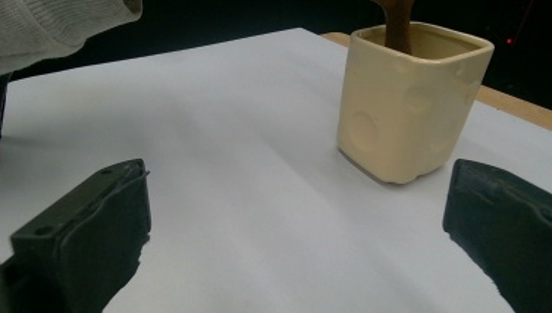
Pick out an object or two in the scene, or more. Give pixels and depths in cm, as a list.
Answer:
- dark handle (398, 18): 23.3 cm
- cup (407, 106): 21.9 cm

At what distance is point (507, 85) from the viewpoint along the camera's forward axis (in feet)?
5.75

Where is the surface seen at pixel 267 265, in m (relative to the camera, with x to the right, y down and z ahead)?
(-0.005, 0.071, 0.210)

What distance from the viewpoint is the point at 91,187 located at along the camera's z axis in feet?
0.24

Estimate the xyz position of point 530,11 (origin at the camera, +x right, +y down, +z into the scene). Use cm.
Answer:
(128.8, -73.6, 161.5)

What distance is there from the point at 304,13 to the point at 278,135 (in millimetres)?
772

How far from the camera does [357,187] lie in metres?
0.27

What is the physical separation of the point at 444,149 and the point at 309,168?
0.367ft

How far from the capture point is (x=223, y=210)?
0.813 feet

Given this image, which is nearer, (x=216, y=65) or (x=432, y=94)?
(x=432, y=94)

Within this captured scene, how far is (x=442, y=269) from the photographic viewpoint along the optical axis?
20.6 centimetres

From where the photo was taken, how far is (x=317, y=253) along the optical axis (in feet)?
0.71

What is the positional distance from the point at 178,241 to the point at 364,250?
0.423ft

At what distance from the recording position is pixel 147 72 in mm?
460

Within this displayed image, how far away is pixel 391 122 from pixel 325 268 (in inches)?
4.39

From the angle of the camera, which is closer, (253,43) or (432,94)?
(432,94)

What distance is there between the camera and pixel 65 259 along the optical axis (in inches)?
2.22

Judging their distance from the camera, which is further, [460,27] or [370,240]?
[460,27]
